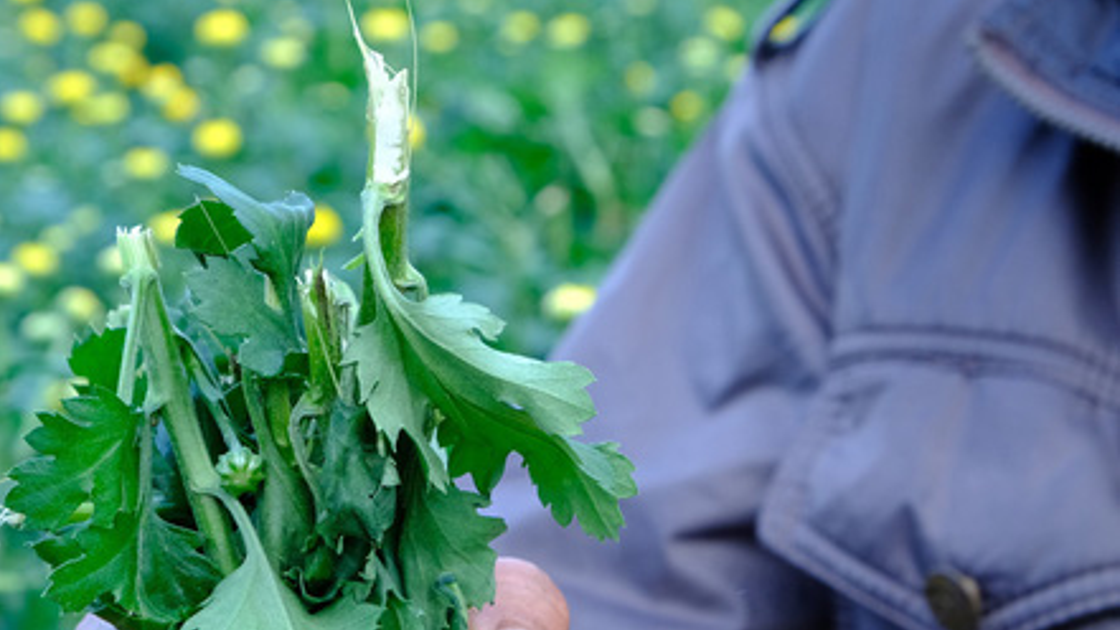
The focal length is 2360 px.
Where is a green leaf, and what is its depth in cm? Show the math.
Position in the image: (486, 405)
Endpoints: (372, 321), (623, 519)
Apparent size = sqrt((623 - 372)^2 + (519 - 321)^2) = 320 px
True size: about 5.7 cm
Distance = focal length * true size / apparent size = 2360 * 5.7 / 320 = 42.0 cm
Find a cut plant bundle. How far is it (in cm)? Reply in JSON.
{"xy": [313, 499], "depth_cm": 44.6}
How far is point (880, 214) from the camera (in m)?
0.645
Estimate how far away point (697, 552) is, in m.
0.646
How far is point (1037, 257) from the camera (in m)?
0.612
